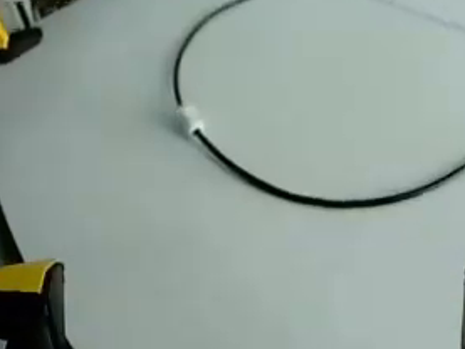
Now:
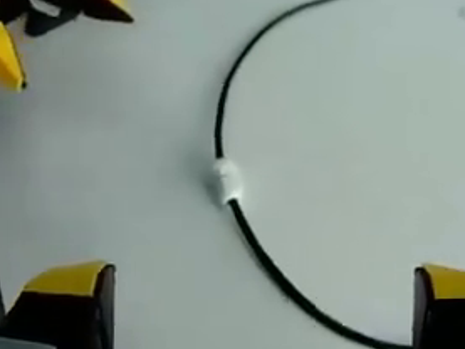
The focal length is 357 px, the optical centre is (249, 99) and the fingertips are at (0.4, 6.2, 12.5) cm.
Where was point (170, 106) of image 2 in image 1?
[134, 84]
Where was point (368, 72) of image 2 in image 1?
[285, 40]
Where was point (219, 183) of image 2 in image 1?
[183, 122]
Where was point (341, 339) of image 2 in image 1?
[305, 206]
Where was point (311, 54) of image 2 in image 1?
[239, 35]
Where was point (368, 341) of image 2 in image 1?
[325, 203]
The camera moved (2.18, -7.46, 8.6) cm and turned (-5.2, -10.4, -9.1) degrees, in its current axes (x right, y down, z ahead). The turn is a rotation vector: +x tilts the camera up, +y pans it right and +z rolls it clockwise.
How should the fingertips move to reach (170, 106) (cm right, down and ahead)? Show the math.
In image 1: (134, 84)
Lens distortion: small
With the camera's turn undone = (134, 84) rotated by (5.2, 10.4, 9.1) degrees = (207, 40)
Disparity in y = 40 - 106 = -66 px
Pixels from centre = 40 - 99 = -59 px
Depth = (focal length * move down - pixels from centre * move ahead) / disparity = (357 * (-7.46) - (-59) * 8.6) / (-66) = (-2663.22 - (-507.4)) / (-66) = -2155.82 / (-66) = 32.7 cm
Right of the camera ~ -7.4 cm
Down from the camera ~ 0.6 cm
Offset = (right, down, depth) - fingertips = (-7.4, 0.6, 32.7) - (0.4, 6.2, 12.5) = (-7.8, -5.6, 20.2) cm
Is that point where the fingertips would close? no
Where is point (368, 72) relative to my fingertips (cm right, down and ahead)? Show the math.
In image 1: (285, 40)
Lens distortion: small
With the camera's turn undone = (285, 40) rotated by (5.2, 10.4, 9.1) degrees = (366, 15)
Disparity in y = 15 - 72 = -57 px
Pixels from centre = 15 - 99 = -84 px
Depth = (focal length * move down - pixels from centre * move ahead) / disparity = (357 * (-7.46) - (-84) * 8.6) / (-57) = (-2663.22 - (-722.4)) / (-57) = -1940.82 / (-57) = 34.0 cm
Right of the camera ~ 11.8 cm
Down from the camera ~ -2.7 cm
Offset = (right, down, depth) - fingertips = (11.8, -2.7, 34.0) - (0.4, 6.2, 12.5) = (11.4, -8.9, 21.5) cm
Is that point where the fingertips would close? no
